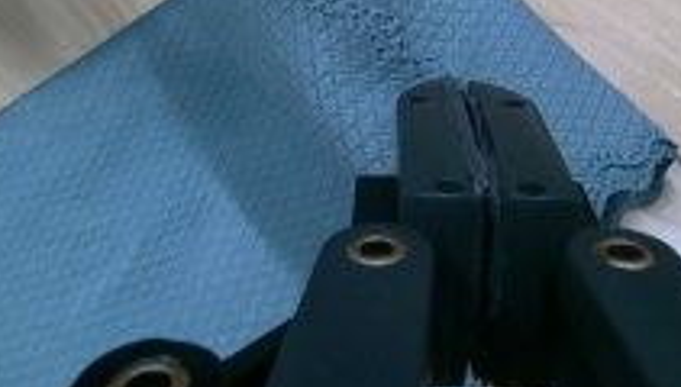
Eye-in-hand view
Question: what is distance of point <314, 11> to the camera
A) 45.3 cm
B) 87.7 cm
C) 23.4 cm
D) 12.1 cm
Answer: D

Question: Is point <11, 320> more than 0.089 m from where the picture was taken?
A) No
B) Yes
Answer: B

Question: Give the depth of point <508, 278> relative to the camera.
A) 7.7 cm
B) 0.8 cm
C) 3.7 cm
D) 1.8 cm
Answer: A

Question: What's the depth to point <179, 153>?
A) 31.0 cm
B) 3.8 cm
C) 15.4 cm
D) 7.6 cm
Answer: C

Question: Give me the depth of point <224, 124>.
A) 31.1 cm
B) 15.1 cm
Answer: B

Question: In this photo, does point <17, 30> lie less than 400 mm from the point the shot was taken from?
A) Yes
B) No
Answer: A

